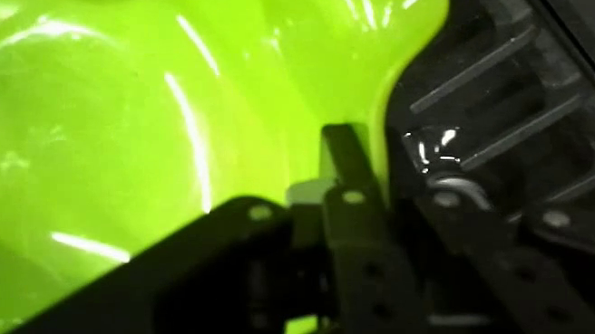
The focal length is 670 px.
> What's the distance from my viewpoint to pixel <325, 245>? Report lengths in cm. No need to be exact. Write numbers in words.
Eleven centimetres.
> Give an estimate of the distance between pixel <400, 209> and pixel <423, 206>. Report lengths in cm. No need to be exact. Write numbers in words.
One centimetre.
> Estimate the true distance between pixel <224, 15> and pixel <123, 233>. Report lengths in cm. No need to be exact. Write numbers in words.
Eight centimetres.
> Is distance camera to pixel <123, 233> smaller than 13 centimetres?
No.
> Estimate how far from the lens pixel <400, 209> is. Report lengths in cm. No need to be exact. Write numbers in words.
Fourteen centimetres.
> What's the range from the camera to pixel <423, 206>? Report lengths in cm. No need to be exact. Write numbers in words.
Thirteen centimetres.
> between pixel <224, 15> and pixel <438, 235> which is further from camera
Pixel <224, 15>.
